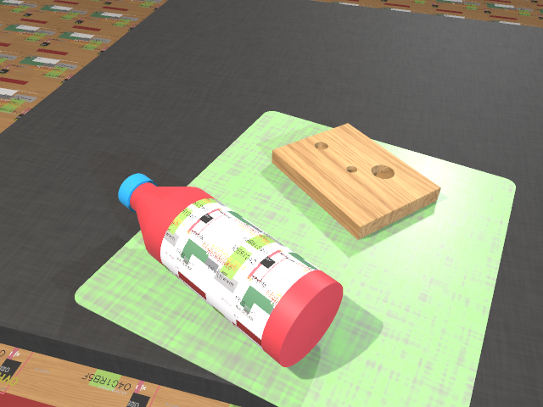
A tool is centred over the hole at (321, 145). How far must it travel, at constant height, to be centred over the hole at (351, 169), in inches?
1.8 in
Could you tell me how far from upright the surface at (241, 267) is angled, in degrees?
62°
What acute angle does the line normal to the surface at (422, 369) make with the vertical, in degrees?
0°
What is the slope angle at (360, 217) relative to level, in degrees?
0°
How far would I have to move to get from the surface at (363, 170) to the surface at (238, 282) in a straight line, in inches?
8.2 in
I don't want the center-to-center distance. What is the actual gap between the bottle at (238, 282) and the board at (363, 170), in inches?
3.2 in
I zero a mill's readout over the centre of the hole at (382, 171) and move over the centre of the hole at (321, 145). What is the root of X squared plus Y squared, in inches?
2.7 in
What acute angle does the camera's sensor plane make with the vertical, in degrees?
41°
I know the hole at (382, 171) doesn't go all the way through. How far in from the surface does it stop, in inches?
0.3 in
